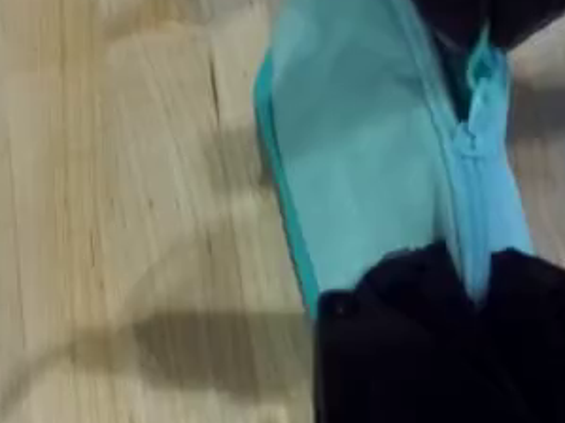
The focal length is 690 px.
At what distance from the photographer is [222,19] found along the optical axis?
0.31m

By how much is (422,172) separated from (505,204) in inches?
0.98

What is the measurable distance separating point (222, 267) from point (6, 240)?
9.2 centimetres

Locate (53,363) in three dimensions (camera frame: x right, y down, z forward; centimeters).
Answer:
(-9.2, 6.1, 28.1)

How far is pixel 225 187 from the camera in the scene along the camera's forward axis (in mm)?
294

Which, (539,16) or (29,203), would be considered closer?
(539,16)

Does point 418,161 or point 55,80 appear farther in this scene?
point 55,80

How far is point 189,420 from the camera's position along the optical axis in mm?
272

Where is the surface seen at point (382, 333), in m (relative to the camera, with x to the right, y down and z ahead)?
(0.022, 0.027, 0.150)

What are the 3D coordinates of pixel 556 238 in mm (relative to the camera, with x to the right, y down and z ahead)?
(113, 11, 280)

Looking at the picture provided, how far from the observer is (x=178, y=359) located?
0.28m

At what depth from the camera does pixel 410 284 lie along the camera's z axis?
0.17 metres

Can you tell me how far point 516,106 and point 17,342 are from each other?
0.759 feet

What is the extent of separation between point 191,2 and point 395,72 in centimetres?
14.6

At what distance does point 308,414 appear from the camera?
27.0cm

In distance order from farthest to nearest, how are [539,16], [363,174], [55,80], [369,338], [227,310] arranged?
[55,80] > [227,310] > [363,174] > [539,16] > [369,338]

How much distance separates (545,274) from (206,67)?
18.5 cm

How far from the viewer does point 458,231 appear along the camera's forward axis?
0.19 metres

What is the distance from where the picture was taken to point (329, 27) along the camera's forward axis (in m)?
0.22

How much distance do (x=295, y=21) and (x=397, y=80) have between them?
0.150 ft

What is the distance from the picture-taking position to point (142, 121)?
303 mm

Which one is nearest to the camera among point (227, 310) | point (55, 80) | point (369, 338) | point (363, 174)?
point (369, 338)

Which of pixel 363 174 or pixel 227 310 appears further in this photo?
pixel 227 310
